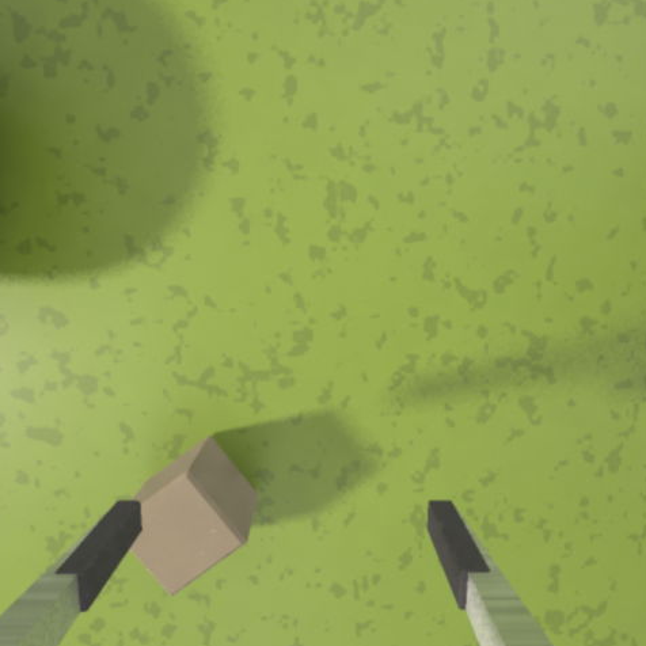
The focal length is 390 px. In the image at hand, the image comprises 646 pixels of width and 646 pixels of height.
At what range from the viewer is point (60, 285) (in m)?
0.158

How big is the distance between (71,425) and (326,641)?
14.9 cm

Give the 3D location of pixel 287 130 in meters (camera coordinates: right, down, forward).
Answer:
(-0.014, -0.077, 0.155)

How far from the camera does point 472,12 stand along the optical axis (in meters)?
0.153

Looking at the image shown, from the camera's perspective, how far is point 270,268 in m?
0.160

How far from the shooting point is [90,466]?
16.6 centimetres

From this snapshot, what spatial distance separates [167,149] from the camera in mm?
154

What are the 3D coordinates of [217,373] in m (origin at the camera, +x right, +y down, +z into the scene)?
(-0.044, 0.021, 0.164)

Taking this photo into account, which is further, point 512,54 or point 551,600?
point 551,600

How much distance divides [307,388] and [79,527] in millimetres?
114

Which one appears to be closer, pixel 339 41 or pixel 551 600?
pixel 339 41

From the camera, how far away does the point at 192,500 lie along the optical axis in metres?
0.135

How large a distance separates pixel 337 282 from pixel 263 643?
6.53 inches

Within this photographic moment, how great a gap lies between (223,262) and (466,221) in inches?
4.01

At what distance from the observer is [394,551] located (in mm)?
177

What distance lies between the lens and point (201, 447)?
0.154m

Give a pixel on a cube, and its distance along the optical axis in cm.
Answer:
[193, 516], 13.5 cm
